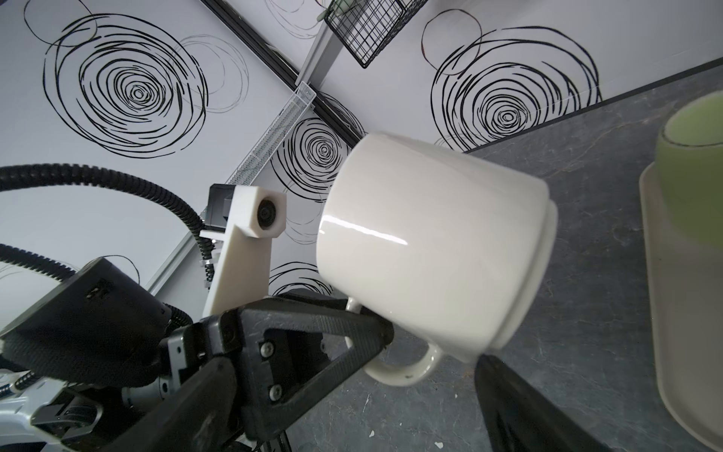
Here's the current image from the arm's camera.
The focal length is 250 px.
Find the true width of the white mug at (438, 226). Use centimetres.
Approximately 8.1 centimetres
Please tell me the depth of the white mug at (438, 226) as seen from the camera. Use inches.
Approximately 3.6 inches
